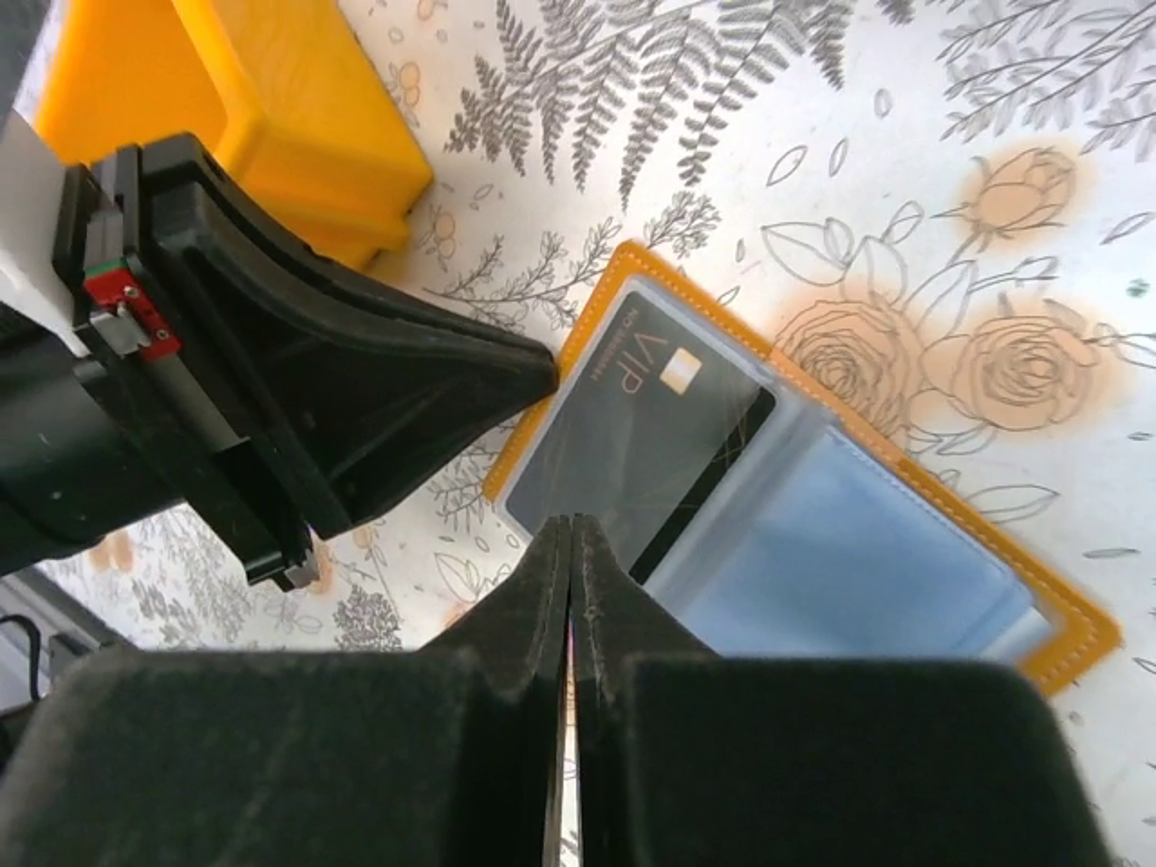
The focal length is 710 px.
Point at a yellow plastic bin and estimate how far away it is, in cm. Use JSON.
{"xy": [271, 80], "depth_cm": 21.1}
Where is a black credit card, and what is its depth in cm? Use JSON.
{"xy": [656, 416], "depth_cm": 20.8}
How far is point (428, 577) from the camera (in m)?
0.284
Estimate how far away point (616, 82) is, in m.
0.214
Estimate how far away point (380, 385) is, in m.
0.194
